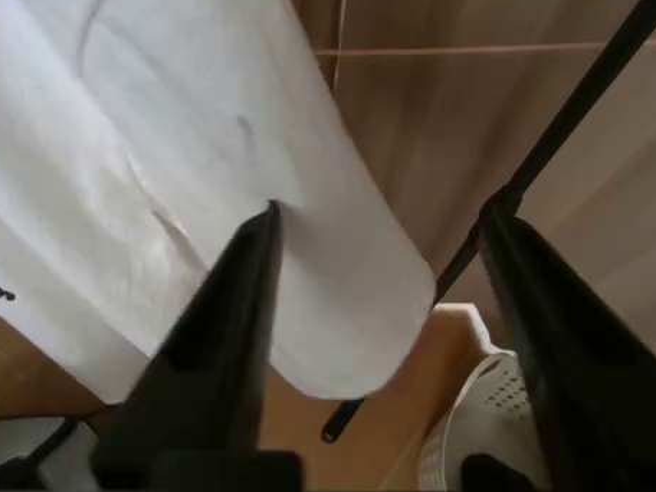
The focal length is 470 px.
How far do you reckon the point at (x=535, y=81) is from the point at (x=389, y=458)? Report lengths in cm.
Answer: 89.9
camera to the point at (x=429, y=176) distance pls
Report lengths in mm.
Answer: 1012
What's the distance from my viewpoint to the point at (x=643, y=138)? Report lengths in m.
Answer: 0.605
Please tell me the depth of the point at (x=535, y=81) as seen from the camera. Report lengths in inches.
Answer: 26.7
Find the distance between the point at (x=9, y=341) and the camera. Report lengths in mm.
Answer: 1168
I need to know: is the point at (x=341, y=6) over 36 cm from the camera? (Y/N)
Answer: Y
